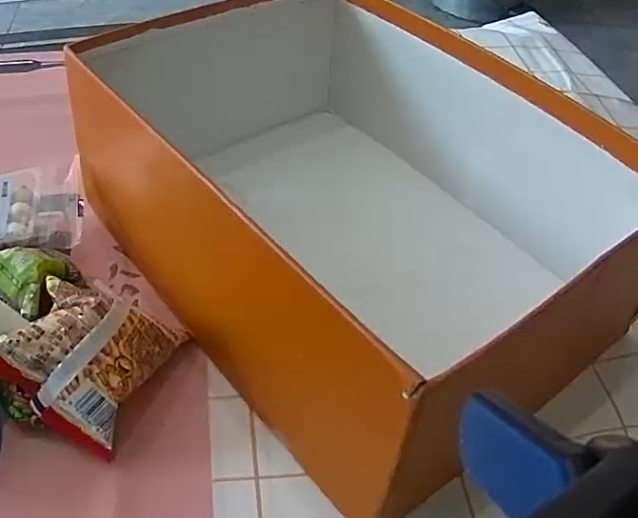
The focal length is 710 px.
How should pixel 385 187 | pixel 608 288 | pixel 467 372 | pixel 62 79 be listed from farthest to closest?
1. pixel 62 79
2. pixel 385 187
3. pixel 608 288
4. pixel 467 372

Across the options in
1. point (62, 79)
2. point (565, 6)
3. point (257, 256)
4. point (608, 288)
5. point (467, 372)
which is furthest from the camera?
point (565, 6)

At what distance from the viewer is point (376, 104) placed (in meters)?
0.516

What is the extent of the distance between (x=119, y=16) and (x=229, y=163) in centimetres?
129.1

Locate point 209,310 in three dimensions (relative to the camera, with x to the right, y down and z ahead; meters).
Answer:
(-0.053, 0.025, 0.346)

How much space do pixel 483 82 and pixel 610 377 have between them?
0.193 metres

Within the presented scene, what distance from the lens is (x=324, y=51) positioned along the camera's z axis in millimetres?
524

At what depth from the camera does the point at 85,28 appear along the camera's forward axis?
5.117 feet

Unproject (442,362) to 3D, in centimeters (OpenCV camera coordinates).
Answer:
(6.8, 5.6, 38.6)

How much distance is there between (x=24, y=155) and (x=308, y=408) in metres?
0.320

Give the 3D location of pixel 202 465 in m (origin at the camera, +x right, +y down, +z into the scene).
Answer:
(-0.054, 0.099, 0.328)

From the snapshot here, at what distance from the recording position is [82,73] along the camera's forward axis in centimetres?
37.3

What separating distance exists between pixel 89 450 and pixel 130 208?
13.5cm

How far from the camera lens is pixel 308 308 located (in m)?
0.265

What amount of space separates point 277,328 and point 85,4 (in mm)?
1623

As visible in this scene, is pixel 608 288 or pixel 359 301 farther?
pixel 359 301

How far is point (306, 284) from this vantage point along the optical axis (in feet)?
0.848

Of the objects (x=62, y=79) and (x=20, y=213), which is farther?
(x=62, y=79)

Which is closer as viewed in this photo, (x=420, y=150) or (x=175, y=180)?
(x=175, y=180)

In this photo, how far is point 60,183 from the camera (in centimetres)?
47.2

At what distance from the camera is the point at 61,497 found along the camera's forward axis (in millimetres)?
305

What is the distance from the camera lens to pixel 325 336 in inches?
10.33

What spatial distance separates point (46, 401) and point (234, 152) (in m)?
0.254
